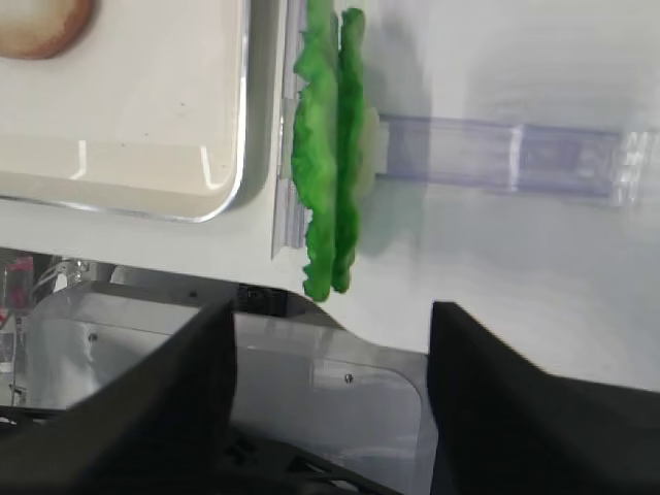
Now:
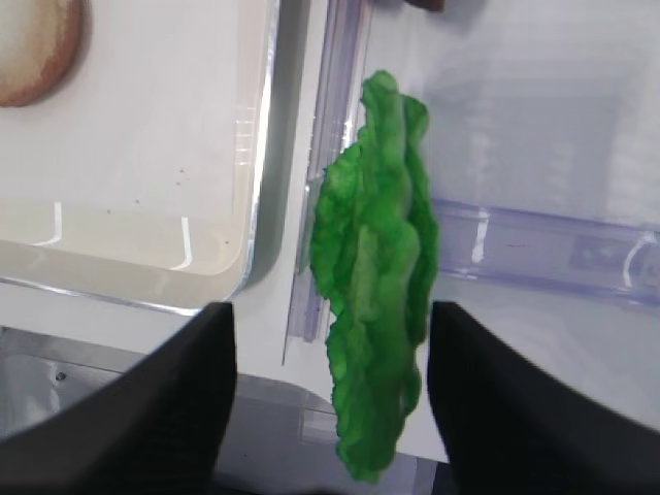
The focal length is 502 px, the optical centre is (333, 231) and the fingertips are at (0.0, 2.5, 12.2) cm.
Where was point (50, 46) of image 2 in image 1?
[70, 0]
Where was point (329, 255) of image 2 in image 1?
[306, 165]
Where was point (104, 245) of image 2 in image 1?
[122, 175]
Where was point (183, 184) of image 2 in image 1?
[183, 115]
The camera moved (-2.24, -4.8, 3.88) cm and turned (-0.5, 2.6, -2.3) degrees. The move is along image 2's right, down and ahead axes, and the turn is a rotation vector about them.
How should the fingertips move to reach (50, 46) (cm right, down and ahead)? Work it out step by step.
Match in image 1: (70, 0)
Lens distortion: small
With the camera's turn undone = (70, 0) rotated by (0.5, -2.6, 2.3) degrees = (49, -22)
Parallax in y = -22 − 46 = -68 px
Pixels from centre = -22 − 231 = -253 px
Depth = (focal length × move down − pixels from centre × move ahead) ÷ parallax = (502 × (-4.8) − (-253) × 3.88) ÷ (-68) = (-2409.6 − (-981.64)) ÷ (-68) = -1427.96 ÷ (-68) = 21.0 cm
Right of the camera ≈ -11.7 cm
Down from the camera ≈ -7.6 cm
Offset = (right, down, depth) − fingertips = (-11.7, -7.6, 21.0) − (0.0, 2.5, 12.2) = (-11.7, -10.1, 8.8) cm
Between the fingers? no
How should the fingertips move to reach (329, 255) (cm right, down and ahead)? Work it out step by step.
Match in image 1: (306, 165)
Lens distortion: small
With the camera's turn undone = (306, 165) rotated by (0.5, -2.6, 2.3) degrees = (286, 159)
Parallax in y = 159 − 255 = -96 px
Pixels from centre = 159 − 231 = -72 px
Depth = (focal length × move down − pixels from centre × move ahead) ÷ parallax = (502 × (-4.8) − (-72) × 3.88) ÷ (-96) = (-2409.6 − (-279.36)) ÷ (-96) = -2130.24 ÷ (-96) = 22.2 cm
Right of the camera = (x − centre x) × depth ÷ focal length = (329 − 333) × 22.2 ÷ 502 = -0.2 cm
Down from the camera = (y − centre y) × depth ÷ focal length = (255 − 231) × 22.2 ÷ 502 = 1.1 cm
Offset = (right, down, depth) − fingertips = (-0.2, 1.1, 22.2) − (0.0, 2.5, 12.2) = (-0.2, -1.4, 10.0) cm
Between the fingers? no
